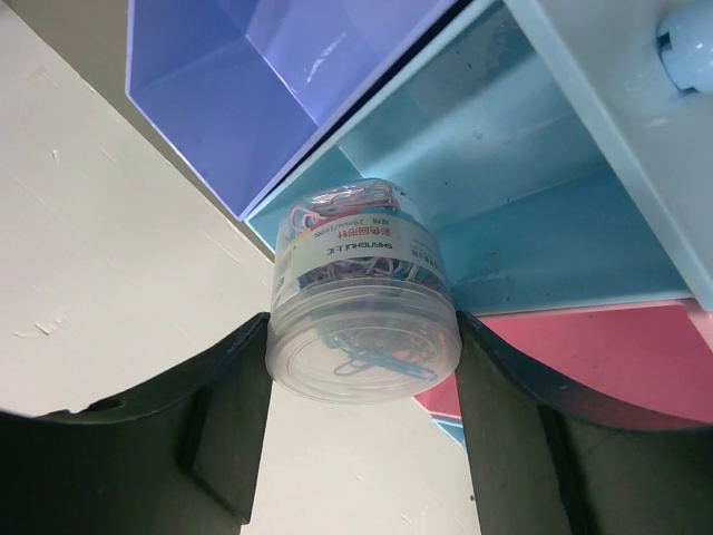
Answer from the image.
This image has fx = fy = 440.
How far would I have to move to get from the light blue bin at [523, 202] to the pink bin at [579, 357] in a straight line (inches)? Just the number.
3.0
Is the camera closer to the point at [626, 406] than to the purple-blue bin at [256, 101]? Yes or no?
Yes
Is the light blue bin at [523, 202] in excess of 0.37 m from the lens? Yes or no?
No
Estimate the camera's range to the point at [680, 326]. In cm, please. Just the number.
17.2
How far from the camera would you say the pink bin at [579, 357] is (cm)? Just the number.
19.7
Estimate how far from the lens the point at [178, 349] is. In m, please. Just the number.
0.382
